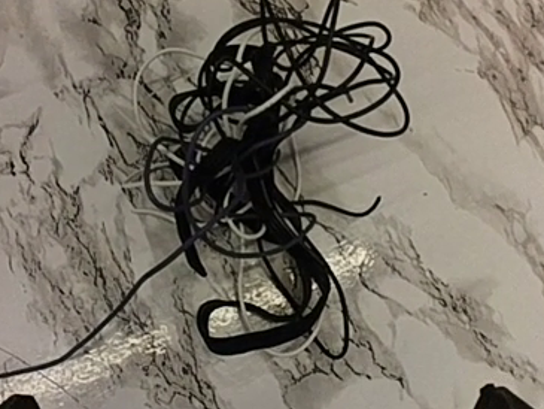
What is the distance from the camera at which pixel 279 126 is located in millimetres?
200

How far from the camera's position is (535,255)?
9.67 inches

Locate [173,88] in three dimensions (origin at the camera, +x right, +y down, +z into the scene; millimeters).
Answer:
(-46, -54, 235)

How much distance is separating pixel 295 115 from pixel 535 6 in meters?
0.207

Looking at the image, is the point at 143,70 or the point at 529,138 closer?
the point at 143,70

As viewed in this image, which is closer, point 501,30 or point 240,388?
point 240,388

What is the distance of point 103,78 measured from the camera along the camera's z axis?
0.231 m

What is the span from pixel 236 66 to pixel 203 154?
0.127 feet

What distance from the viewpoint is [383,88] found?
253mm

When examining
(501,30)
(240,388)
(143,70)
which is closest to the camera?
(240,388)

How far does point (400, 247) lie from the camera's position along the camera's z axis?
23.5 centimetres

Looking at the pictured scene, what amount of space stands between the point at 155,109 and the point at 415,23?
150 mm

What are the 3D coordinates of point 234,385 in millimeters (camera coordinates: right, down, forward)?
(-15, 77, 208)

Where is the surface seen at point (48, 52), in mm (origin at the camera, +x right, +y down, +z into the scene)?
(-110, -74, 230)

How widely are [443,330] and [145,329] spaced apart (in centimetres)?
13.5

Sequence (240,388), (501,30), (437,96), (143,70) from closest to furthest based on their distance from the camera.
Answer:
(240,388), (143,70), (437,96), (501,30)

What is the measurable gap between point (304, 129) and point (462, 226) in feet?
0.300

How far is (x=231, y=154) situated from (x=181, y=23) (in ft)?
0.295

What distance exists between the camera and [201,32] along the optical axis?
24.5 centimetres

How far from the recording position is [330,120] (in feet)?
0.787

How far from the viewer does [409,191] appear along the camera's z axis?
242 millimetres

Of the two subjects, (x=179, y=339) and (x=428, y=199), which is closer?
(x=179, y=339)

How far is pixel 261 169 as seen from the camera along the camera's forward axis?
20.2cm
